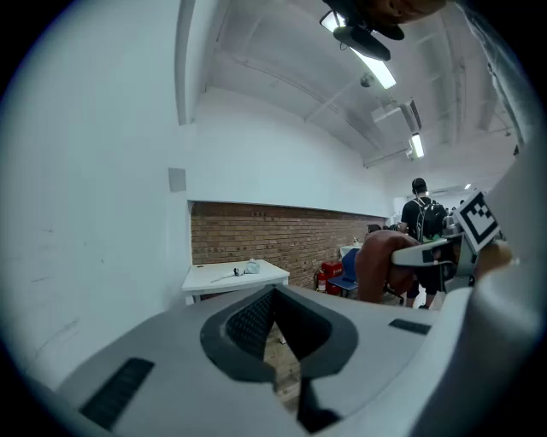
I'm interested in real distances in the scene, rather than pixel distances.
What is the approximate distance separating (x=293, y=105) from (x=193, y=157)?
6.456ft

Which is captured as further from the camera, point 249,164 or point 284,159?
point 284,159

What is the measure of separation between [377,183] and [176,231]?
5.109 meters

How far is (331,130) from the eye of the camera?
2397 millimetres

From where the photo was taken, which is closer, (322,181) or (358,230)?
(322,181)

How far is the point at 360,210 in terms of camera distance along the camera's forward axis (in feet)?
8.716

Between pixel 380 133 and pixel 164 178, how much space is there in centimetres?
440.6

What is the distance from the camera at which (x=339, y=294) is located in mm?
1908

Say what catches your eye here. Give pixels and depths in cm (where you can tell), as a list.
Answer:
- white table [214,286]: 80.4 cm
- backpack [420,218]
- cloth [381,266]: 19.1 cm

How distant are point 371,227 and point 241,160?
2264 mm

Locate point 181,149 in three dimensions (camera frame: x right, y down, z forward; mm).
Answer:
(-863, -681, 994)

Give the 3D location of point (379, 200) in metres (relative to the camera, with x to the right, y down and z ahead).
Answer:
(3.370, -0.663, 3.375)

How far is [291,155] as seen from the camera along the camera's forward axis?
6.074 ft

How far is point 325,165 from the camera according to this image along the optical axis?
7.252 ft

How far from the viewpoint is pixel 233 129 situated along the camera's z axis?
1.462 metres

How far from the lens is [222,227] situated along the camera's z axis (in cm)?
145.5

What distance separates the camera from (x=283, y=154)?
69.97 inches

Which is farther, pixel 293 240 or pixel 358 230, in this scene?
pixel 358 230
